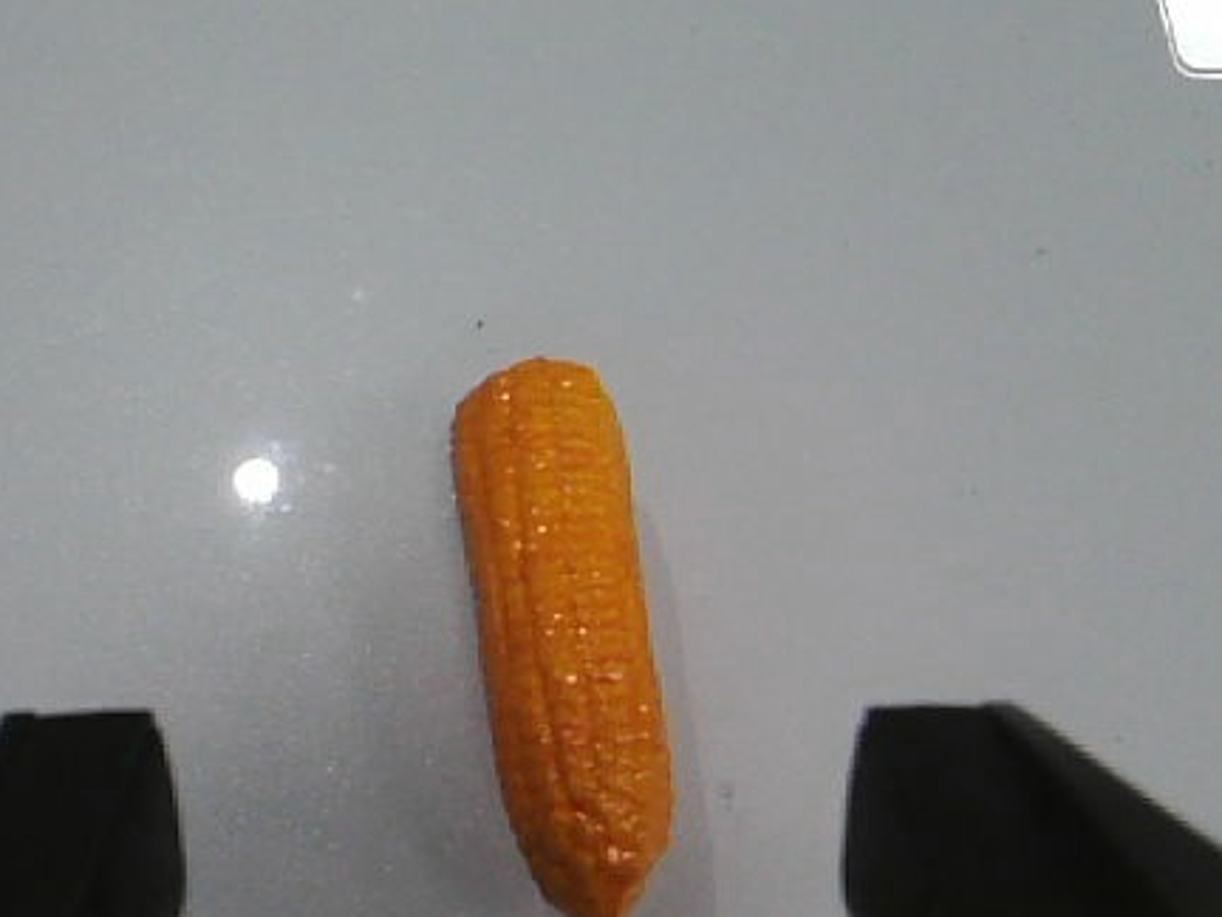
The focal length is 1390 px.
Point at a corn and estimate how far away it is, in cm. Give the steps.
Pixel: (564, 646)
Endpoints: (479, 661), (652, 635)
Apparent span = √((652 − 479)² + (661 − 635)²) = 175 px
Physical span ≈ 3.9 cm
Depth = focal length × physical span ÷ apparent span = 1390 × 3.9 ÷ 175 = 31.0 cm
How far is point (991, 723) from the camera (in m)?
0.106
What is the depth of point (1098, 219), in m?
0.406
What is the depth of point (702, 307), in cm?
40.0
